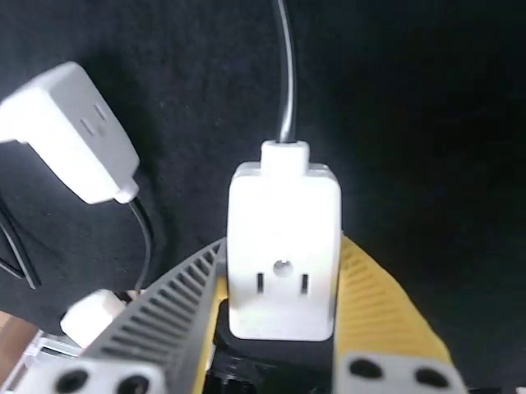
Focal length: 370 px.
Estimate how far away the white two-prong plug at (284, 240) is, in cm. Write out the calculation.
Physical size ≈ 3.3 cm
Endpoints: (227, 240), (339, 240)
Apparent size = 339 − 227 = 112 px
Depth = focal length × physical size ÷ apparent size = 370 × 3.3 ÷ 112 = 10.9 cm
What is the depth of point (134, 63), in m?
0.14
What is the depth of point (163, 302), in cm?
9.5
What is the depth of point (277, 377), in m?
0.28
